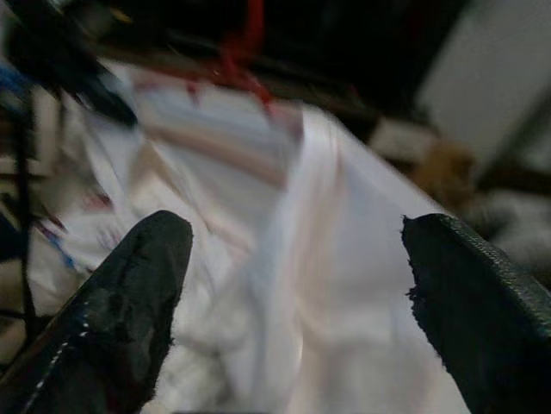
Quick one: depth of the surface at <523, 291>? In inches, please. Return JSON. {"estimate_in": 2.4}
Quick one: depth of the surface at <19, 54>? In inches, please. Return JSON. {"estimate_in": 11.6}
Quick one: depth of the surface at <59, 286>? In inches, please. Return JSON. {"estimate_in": 15.6}
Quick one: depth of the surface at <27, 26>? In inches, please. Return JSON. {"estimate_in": 11.1}
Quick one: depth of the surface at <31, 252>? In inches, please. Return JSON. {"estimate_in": 16.6}
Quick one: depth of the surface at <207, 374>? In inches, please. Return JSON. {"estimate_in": 10.3}
